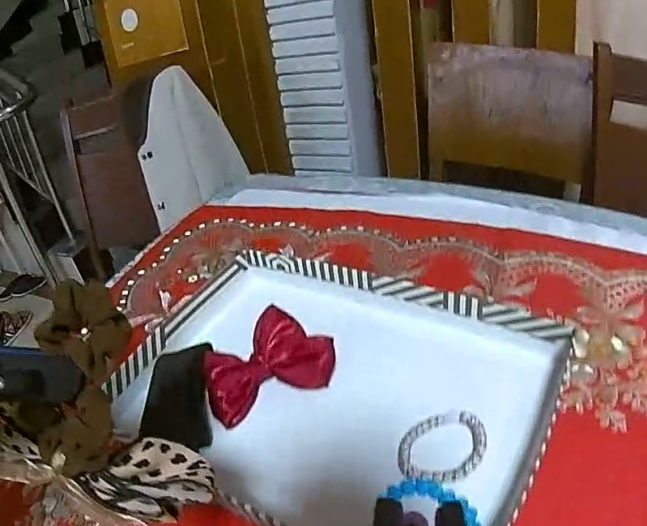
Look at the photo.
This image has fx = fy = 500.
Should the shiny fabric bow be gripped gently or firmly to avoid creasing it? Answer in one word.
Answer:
Gently
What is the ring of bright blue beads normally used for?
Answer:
Wearing as jewelry
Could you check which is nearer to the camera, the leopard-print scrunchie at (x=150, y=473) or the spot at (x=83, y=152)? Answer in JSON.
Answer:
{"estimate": "leopard-print scrunchie at (x=150, y=473)"}
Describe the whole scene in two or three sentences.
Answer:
A white tray with a black-and-white striped rim sits on a table with a red and gold decorated cloth. A dark red bow, a black item and beaded bracelets are in the tray, and brown scrunchies and animal-print fabric lie to its left. Wooden chairs and wooden furniture stand behind the table.
